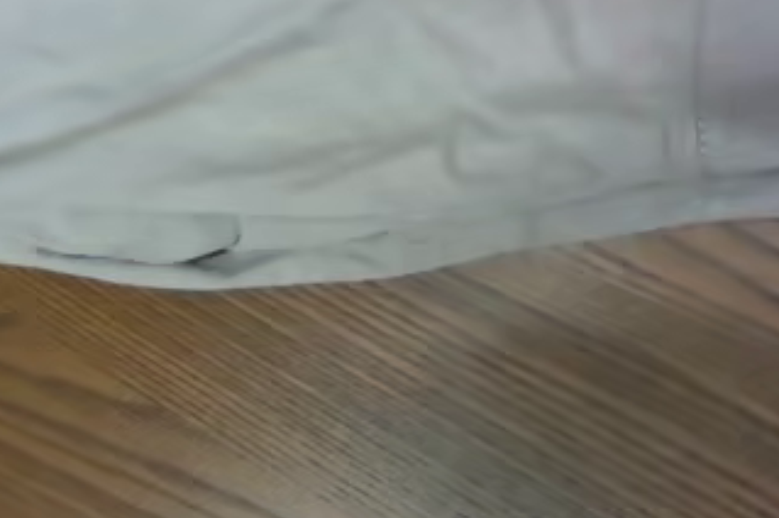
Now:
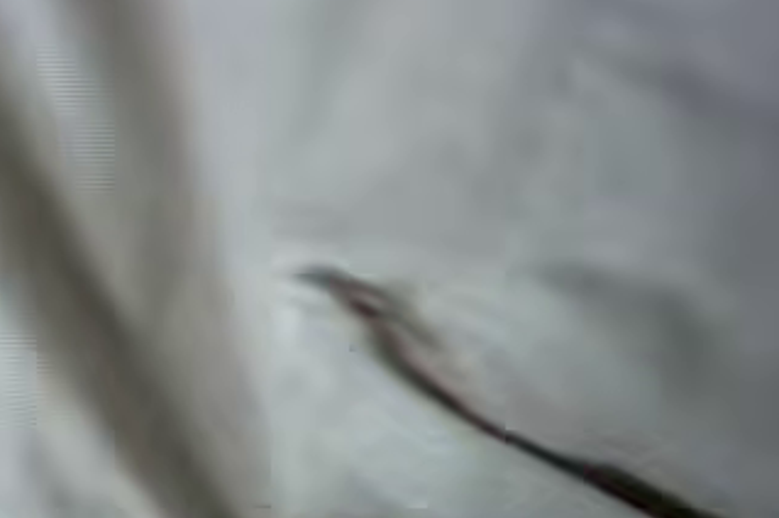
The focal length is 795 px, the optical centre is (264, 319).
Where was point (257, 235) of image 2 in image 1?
[129, 153]
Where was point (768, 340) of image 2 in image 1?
[340, 127]
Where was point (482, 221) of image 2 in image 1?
[236, 115]
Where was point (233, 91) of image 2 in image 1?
[109, 85]
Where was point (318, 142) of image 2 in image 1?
[157, 100]
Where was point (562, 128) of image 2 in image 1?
[260, 70]
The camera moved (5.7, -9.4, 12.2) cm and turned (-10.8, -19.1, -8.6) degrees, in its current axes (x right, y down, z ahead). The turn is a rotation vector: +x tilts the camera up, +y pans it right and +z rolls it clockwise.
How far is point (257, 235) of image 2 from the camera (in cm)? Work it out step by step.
Same point in image 1: (129, 153)
Lens distortion: small
Corrected for the turn = (129, 153) rotated by (10.8, 19.1, 8.6) degrees = (437, -13)
Disparity in y = -13 - 235 = -248 px
Pixels from centre = -13 - 319 = -332 px
Depth = (focal length · move down - pixels from centre · move ahead) / disparity = (795 · (-9.4) - (-332) · 12.2) / (-248) = (-7473 - (-4050.4)) / (-248) = -3422.6 / (-248) = 13.8 cm
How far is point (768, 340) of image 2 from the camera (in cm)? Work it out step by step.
Same point in image 1: (340, 127)
Lens distortion: small
Corrected for the turn = (340, 127) rotated by (10.8, 19.1, 8.6) degrees = (691, -34)
Disparity in y = -34 - 340 = -374 px
Pixels from centre = -34 - 319 = -353 px
Depth = (focal length · move down - pixels from centre · move ahead) / disparity = (795 · (-9.4) - (-353) · 12.2) / (-374) = (-7473 - (-4306.6)) / (-374) = -3166.4 / (-374) = 8.5 cm
